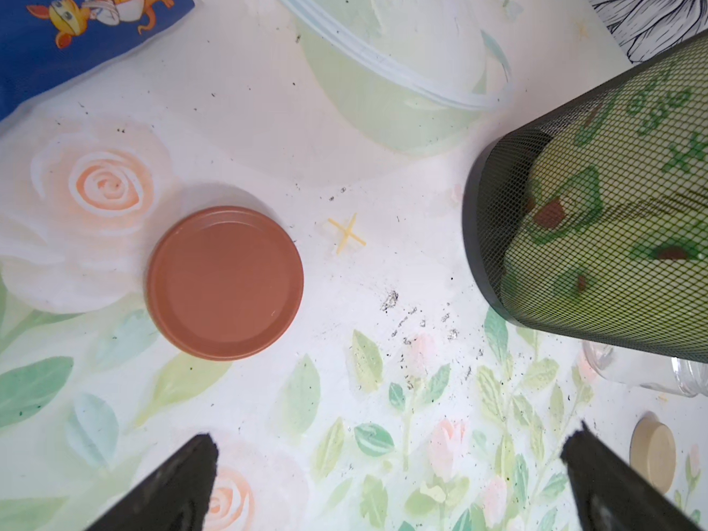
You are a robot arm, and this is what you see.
Tell me the sideways distance I'd have to cover to line up with the copper lid @ 226,280. Answer in millimeters. Just the number. Count right as positive.
-93
how far ahead along the gripper direction is the blue gauze pack @ 3,24
Answer in millimeters. Just the number.
107
remaining end effector advance to the copper lid @ 226,280 (millimeters)? Just the number.
107
What left-right and up-down translation of the end effector aligns it with the blue gauze pack @ 3,24, leaving depth alone (millimeters)? Just the number. Count right and down as positive.
-160, -99
